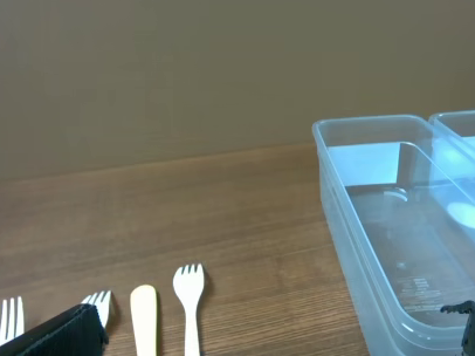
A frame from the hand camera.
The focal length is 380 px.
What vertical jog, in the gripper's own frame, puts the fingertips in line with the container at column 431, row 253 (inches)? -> 6.1 inches down
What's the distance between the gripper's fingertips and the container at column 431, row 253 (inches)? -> 12.8 inches
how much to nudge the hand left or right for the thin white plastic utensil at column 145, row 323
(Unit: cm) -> 11.5 centimetres to the left
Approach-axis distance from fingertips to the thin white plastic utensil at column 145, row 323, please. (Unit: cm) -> 16.2 centimetres
